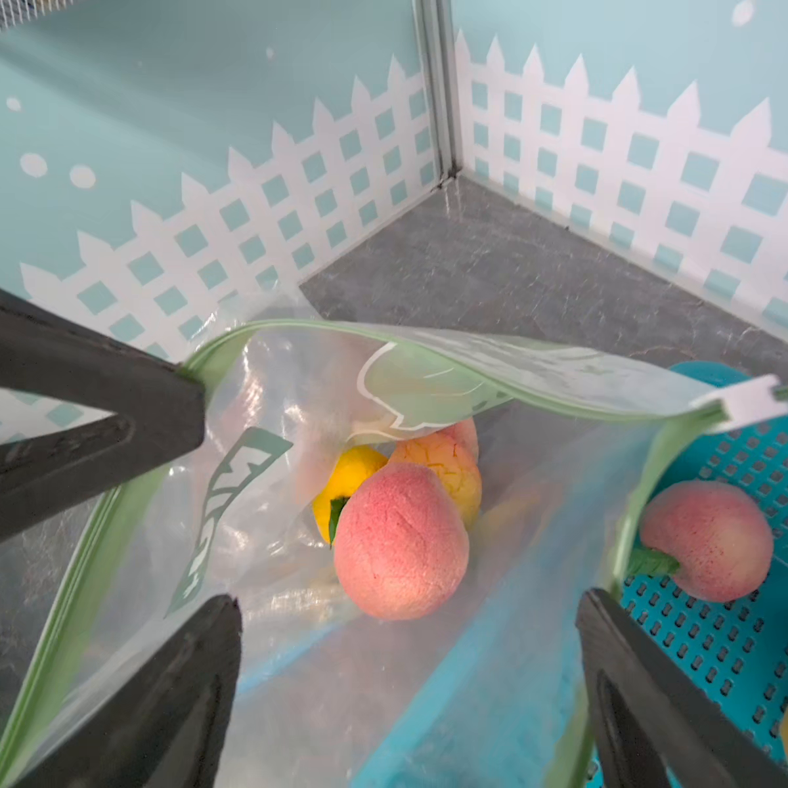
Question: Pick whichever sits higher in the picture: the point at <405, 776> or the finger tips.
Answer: The finger tips are higher in the picture.

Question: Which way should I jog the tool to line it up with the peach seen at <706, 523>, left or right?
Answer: My answer: right.

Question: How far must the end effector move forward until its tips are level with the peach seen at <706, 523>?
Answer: Close to 0.146 m.

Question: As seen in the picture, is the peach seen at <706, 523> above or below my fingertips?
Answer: The peach seen at <706, 523> appears above the fingertips in the picture.

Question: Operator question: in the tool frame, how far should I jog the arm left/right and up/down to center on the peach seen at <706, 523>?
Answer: You'd move 0.184 m right and 0.107 m down.

